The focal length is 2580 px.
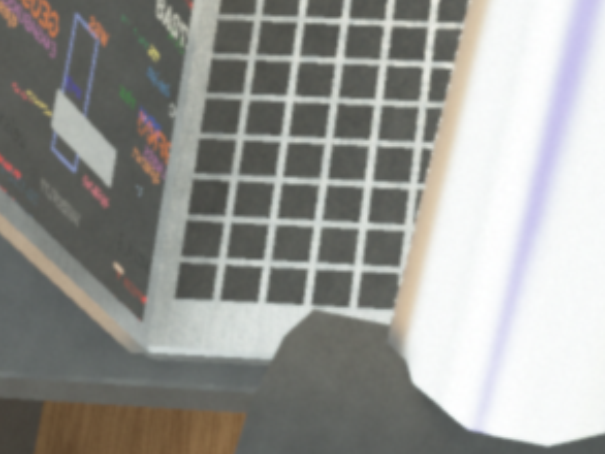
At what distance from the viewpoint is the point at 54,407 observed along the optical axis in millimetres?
1747

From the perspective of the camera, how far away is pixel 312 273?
3.484 ft

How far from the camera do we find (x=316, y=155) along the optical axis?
1.08 meters

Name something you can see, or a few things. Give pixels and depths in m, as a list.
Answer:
- laptop (215,5): 1.121 m

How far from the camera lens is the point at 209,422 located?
5.657 ft

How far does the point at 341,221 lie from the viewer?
1.07 m

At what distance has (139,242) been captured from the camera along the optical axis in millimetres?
1055

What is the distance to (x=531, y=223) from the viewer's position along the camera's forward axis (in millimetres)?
406
